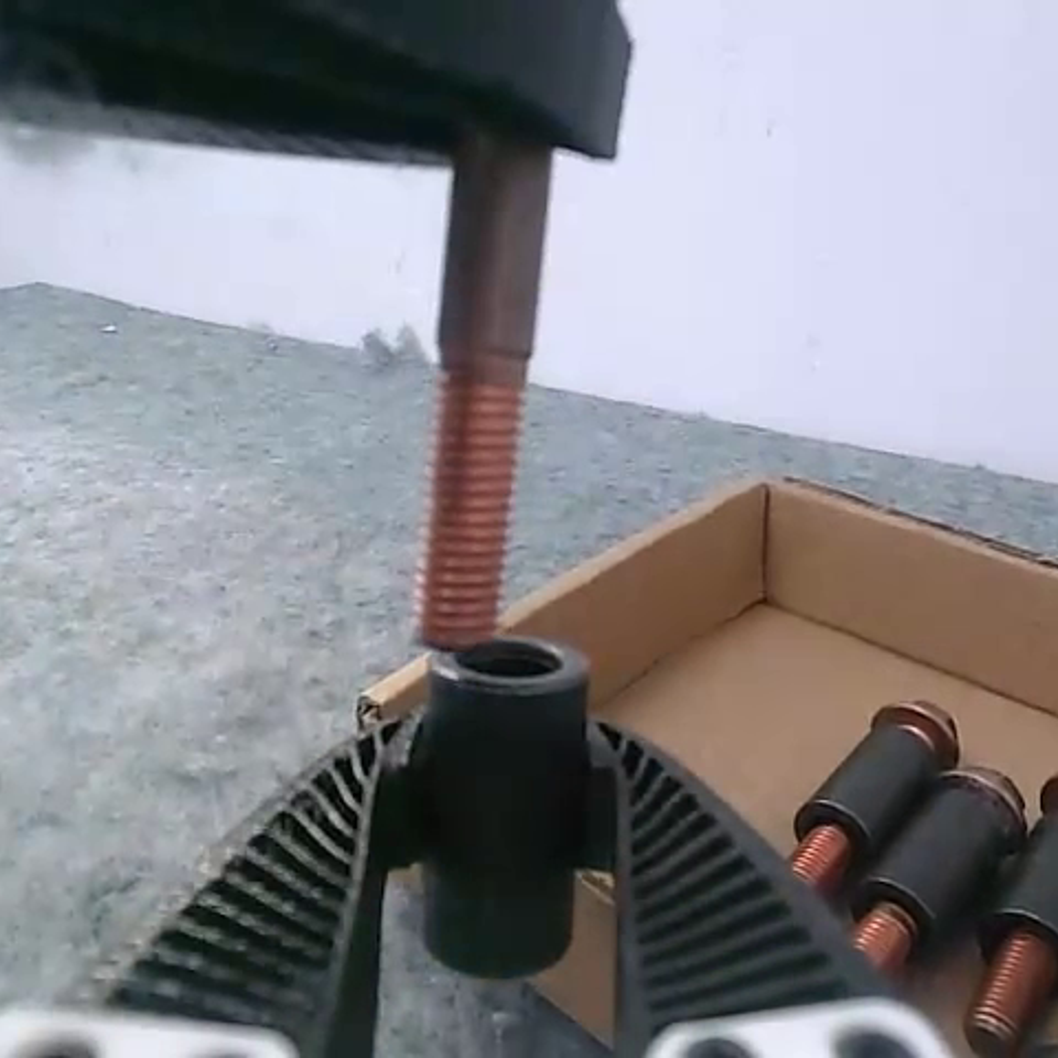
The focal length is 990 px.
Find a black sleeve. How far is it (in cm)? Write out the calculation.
Position in the image: (499, 821)
Opposite edges: (422, 807), (589, 807)
Size in pixels = 589 - 422 = 167 px
Real size ≈ 2.0 cm
Depth = focal length * real size / size in pixels = 990 * 2.0 / 167 = 11.9 cm
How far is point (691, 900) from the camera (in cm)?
9.1
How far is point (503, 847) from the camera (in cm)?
11.4
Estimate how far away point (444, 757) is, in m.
0.114
